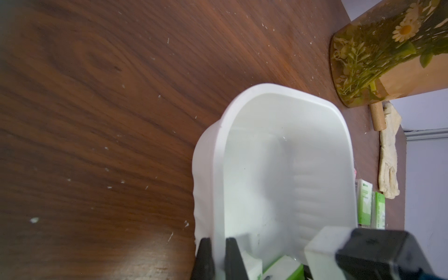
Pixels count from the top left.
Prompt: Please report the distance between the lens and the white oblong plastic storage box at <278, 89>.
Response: 11.4 centimetres or so.

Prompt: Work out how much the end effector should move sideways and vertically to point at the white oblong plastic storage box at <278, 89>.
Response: Move the gripper 4.0 centimetres right and 7.4 centimetres up.

